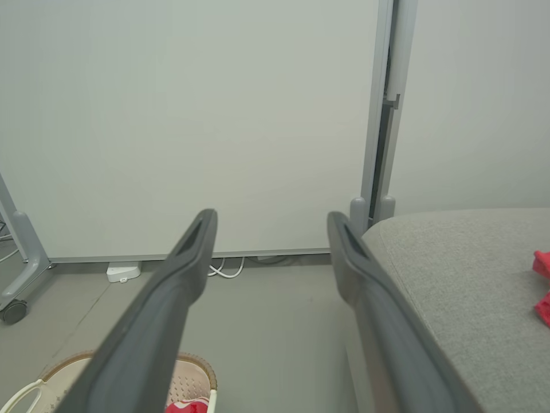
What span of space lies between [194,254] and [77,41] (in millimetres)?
737

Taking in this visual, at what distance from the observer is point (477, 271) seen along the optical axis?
310mm

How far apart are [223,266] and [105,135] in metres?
0.497

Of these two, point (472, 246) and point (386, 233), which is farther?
point (386, 233)

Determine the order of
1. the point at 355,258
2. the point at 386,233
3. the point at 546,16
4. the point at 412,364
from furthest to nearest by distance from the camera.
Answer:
the point at 546,16, the point at 386,233, the point at 355,258, the point at 412,364

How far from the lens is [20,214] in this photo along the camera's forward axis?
2.523ft

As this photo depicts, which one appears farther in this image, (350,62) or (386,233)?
(350,62)

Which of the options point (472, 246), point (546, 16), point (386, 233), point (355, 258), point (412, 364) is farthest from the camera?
point (546, 16)

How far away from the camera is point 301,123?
2.174 feet

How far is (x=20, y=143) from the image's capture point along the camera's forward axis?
68.0 cm

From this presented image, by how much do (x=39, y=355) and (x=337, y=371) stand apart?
0.691 metres

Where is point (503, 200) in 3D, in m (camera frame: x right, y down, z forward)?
(0.629, -0.017, 0.754)

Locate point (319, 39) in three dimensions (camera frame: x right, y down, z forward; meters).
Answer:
(0.094, -0.352, 0.582)

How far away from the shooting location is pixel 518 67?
59.9cm

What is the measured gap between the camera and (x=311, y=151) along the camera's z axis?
2.275 feet

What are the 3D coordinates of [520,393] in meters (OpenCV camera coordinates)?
(0.184, 0.140, 0.199)

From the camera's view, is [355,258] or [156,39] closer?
[355,258]

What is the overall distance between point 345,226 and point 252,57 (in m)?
0.604

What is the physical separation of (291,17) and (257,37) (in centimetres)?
8.0

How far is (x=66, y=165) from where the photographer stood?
2.321 ft

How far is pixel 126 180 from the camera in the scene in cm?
72.7

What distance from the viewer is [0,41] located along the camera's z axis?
22.62 inches

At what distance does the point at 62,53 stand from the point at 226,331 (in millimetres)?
735
